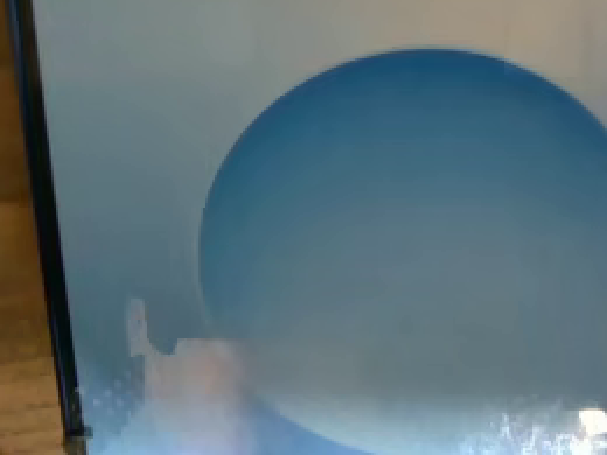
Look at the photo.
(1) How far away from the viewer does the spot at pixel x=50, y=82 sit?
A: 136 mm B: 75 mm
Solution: B
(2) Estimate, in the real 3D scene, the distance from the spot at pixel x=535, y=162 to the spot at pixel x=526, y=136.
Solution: 3 mm.
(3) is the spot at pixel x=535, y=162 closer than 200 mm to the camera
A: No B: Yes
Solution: B
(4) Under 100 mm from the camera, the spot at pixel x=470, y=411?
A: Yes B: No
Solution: A
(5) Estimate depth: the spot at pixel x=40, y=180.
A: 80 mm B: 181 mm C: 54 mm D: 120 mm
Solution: A
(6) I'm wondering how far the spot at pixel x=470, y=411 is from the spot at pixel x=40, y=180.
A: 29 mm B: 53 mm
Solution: B
